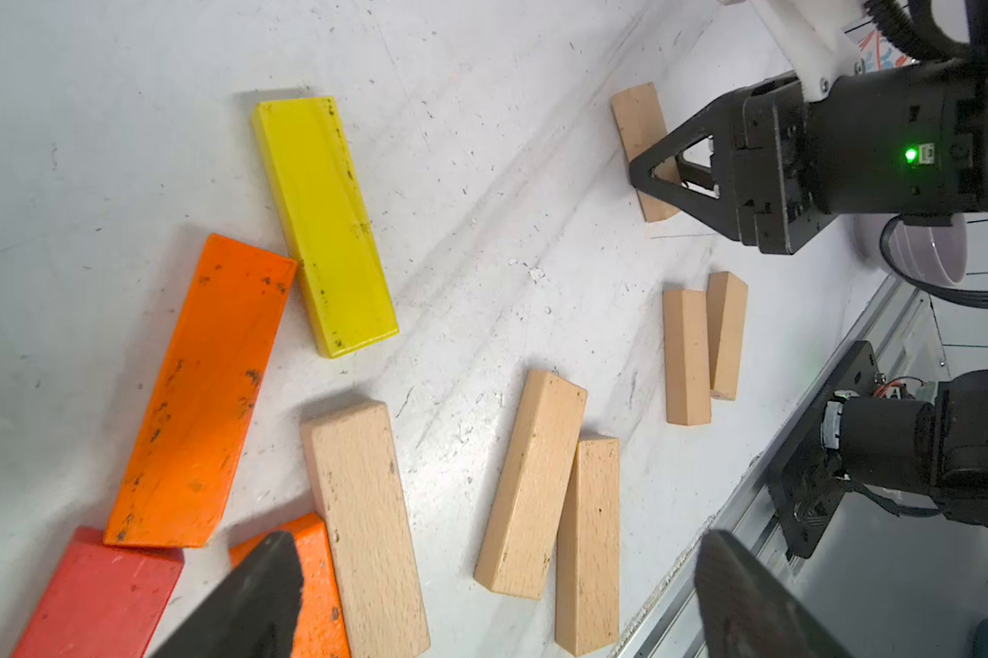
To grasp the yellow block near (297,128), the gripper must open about 3.0 centimetres.
